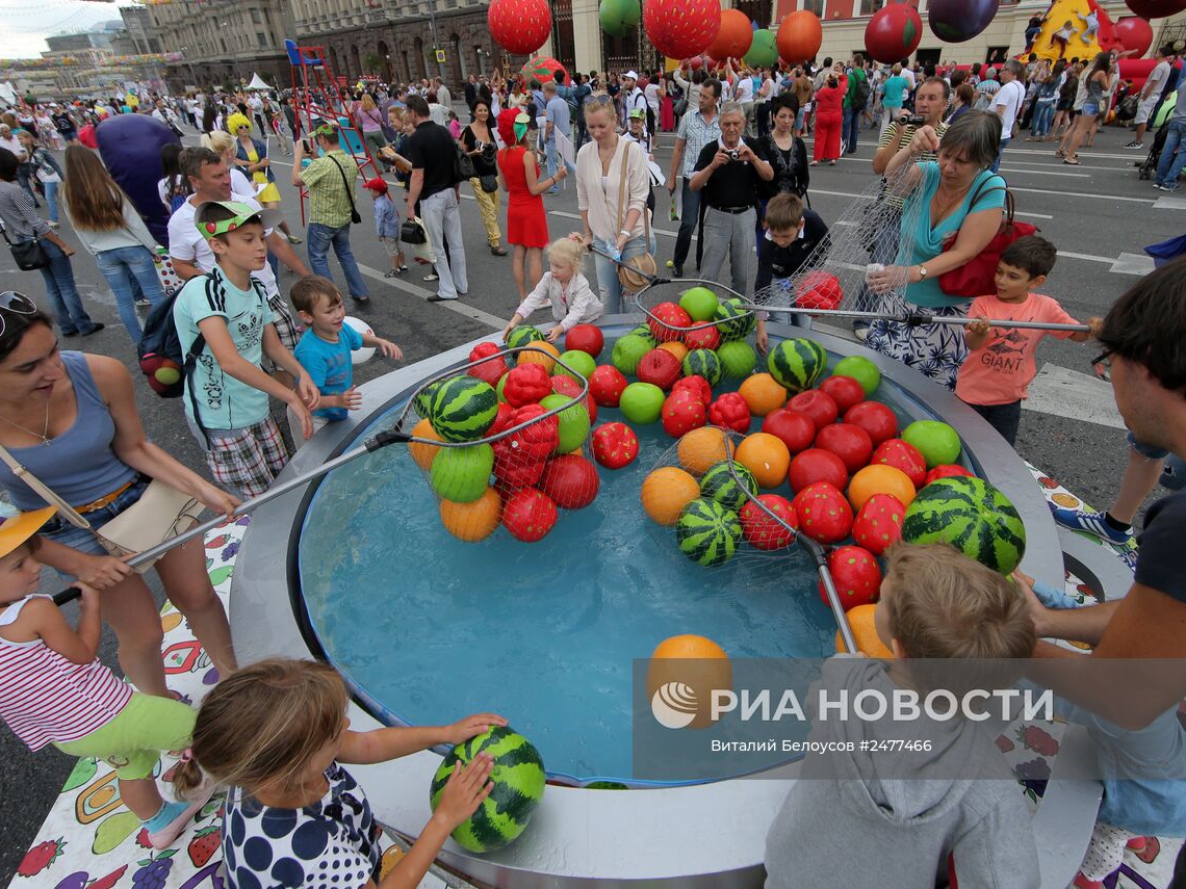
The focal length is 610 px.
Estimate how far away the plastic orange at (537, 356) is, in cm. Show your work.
Endpoints: (520, 350), (557, 363)
True span ≈ 25.0 cm
Span in the image = √((557 − 520)² + (363 − 350)²) = 39 px
Distance from the camera = focal length × true span / span in the image = 610 × 25.0 / 39 = 391.0 cm
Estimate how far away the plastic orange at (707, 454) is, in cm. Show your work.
Endpoints: (679, 464), (728, 433)
True span ≈ 33.1 cm
Span in the image = √((728 − 679)² + (464 − 433)²) = 58 px
Distance from the camera = focal length × true span / span in the image = 610 × 33.1 / 58 = 348.1 cm
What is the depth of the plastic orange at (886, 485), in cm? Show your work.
Endpoints: (847, 495), (914, 485)
True span ≈ 36.4 cm
Span in the image = √((914 − 847)² + (495 − 485)²) = 68 px
Distance from the camera = focal length × true span / span in the image = 610 × 36.4 / 68 = 326.5 cm
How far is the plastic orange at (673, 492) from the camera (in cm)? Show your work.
Endpoints: (686, 471), (647, 514)
True span ≈ 31.8 cm
Span in the image = √((686 − 647)² + (514 − 471)²) = 58 px
Distance from the camera = focal length × true span / span in the image = 610 × 31.8 / 58 = 334.4 cm
